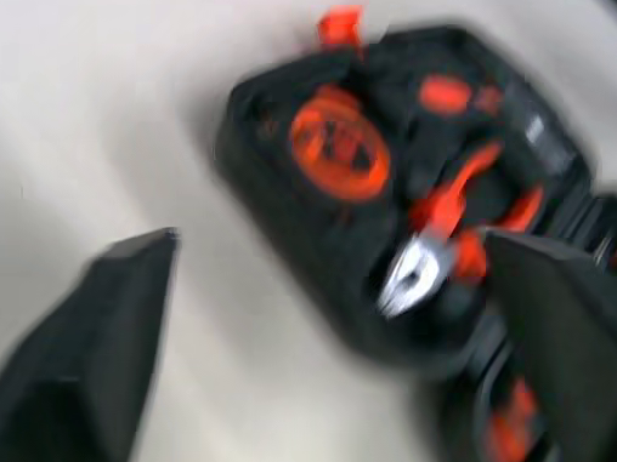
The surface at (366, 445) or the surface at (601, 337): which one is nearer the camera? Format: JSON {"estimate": "surface at (601, 337)"}
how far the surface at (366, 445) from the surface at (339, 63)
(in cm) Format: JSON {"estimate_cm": 16.9}
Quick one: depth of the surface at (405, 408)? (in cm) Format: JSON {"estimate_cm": 18.2}
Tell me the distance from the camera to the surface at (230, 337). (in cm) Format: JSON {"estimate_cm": 16.3}
